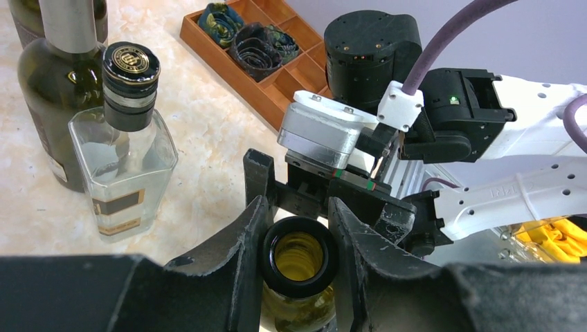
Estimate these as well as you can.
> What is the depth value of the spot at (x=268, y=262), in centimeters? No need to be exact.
About 10 centimeters.
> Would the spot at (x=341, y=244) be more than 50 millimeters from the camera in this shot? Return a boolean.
True
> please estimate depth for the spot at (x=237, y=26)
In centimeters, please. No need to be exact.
About 56 centimeters.
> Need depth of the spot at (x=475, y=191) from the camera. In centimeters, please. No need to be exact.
About 42 centimeters.
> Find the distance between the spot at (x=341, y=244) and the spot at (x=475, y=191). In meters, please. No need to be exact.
About 0.40 meters.
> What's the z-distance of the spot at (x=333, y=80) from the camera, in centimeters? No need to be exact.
About 24 centimeters.
